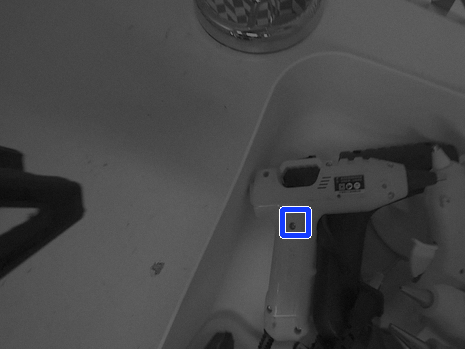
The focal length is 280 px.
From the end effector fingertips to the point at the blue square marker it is 0.10 metres.
